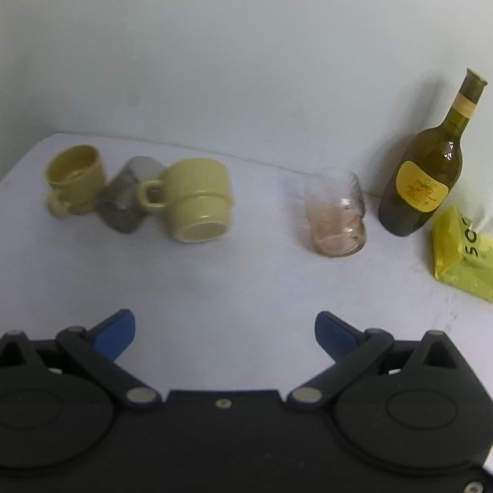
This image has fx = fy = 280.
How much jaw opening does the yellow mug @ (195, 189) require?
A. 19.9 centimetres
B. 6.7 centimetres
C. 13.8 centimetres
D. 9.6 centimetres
D
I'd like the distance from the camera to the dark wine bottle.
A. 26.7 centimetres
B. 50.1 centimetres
A
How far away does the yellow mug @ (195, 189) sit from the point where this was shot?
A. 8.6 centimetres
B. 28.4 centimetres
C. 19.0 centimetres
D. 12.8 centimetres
B
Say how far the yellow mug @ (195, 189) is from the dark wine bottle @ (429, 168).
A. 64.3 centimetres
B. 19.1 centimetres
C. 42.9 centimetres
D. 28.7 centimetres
D
